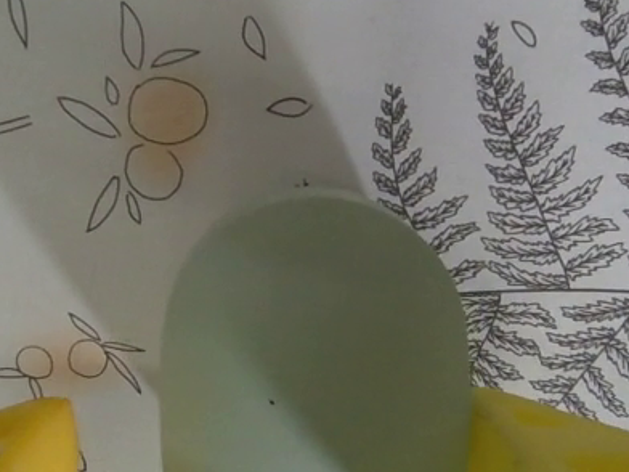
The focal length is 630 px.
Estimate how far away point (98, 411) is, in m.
0.106
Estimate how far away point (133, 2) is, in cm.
10.0
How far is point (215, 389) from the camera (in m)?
0.080
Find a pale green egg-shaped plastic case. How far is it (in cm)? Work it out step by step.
Pixel: (308, 387)
Endpoints: (156, 383), (472, 383)
Span in pixels = 472 - 156 = 316 px
Real span ~ 4.4 cm
Depth = focal length * real span / span in pixels = 630 * 4.4 / 316 = 8.8 cm
